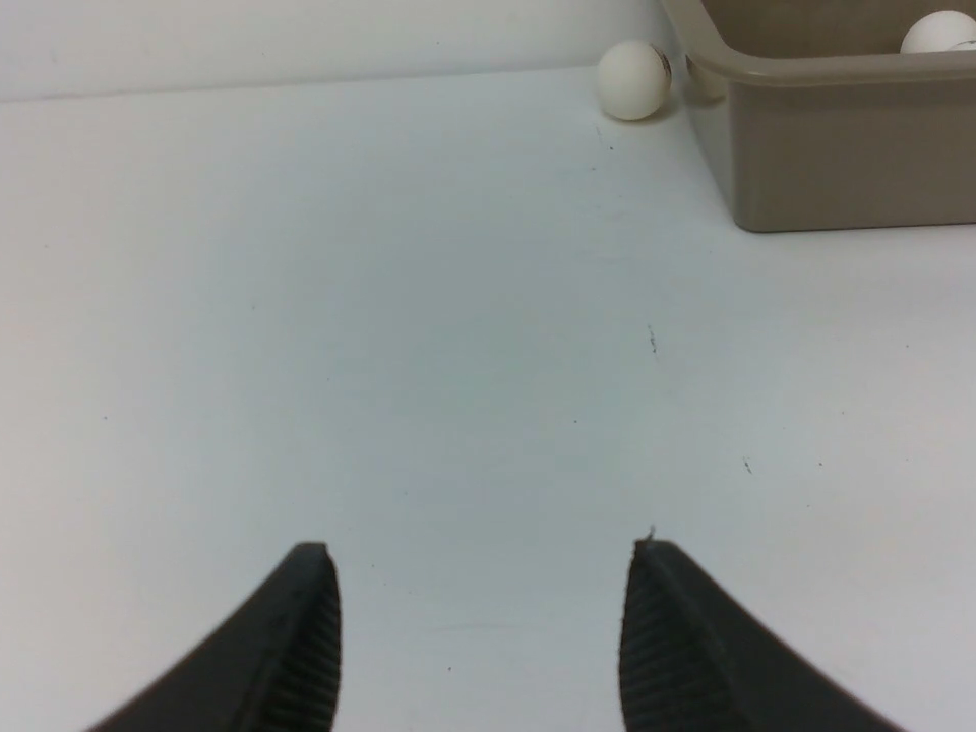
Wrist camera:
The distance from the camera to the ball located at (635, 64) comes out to 49 centimeters.
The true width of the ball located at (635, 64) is 4 centimeters.
